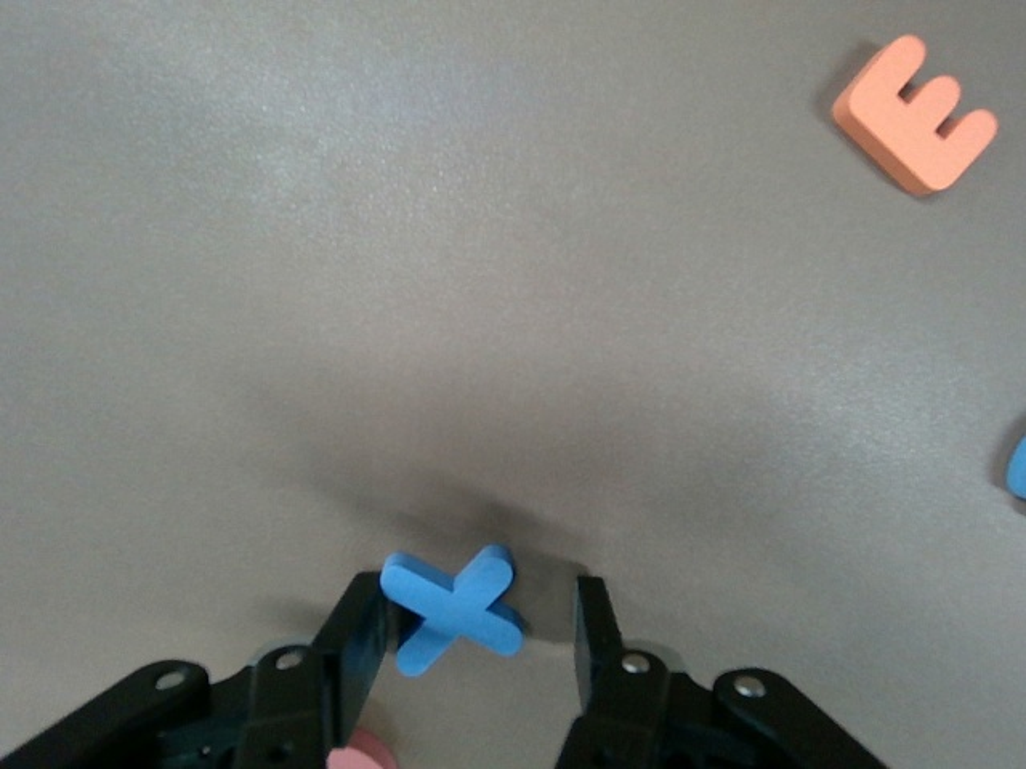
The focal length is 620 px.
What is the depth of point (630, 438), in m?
0.152
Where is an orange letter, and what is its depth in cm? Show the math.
Position in the image: (909, 135)
Edges: (864, 69), (967, 166)
Span in the image = √((967 − 864)² + (166 − 69)²) = 141 px
Actual span ≈ 3.2 cm
Depth = focal length × actual span ÷ span in the image = 620 × 3.2 ÷ 141 = 14.1 cm
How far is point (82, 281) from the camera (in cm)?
14.1
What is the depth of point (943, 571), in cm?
16.1
